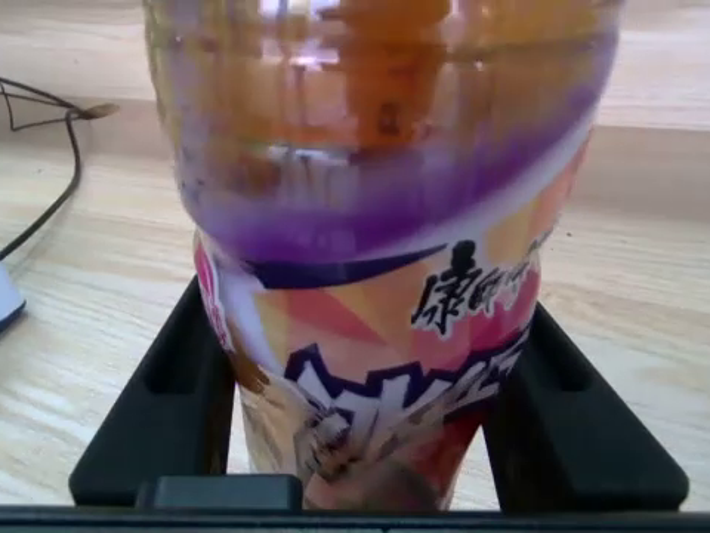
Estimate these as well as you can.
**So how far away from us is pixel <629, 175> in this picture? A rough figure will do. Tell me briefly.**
The depth is 35 centimetres.

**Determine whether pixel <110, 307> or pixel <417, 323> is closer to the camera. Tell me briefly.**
It's pixel <417, 323>.

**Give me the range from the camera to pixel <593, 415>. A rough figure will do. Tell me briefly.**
The camera is 8 centimetres from pixel <593, 415>.

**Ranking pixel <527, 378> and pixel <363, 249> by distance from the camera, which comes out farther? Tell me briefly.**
Pixel <527, 378> is further away.

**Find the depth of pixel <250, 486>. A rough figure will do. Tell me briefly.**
It's 6 centimetres away.

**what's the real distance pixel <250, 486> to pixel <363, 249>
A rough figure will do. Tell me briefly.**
Best guess: 3 centimetres.

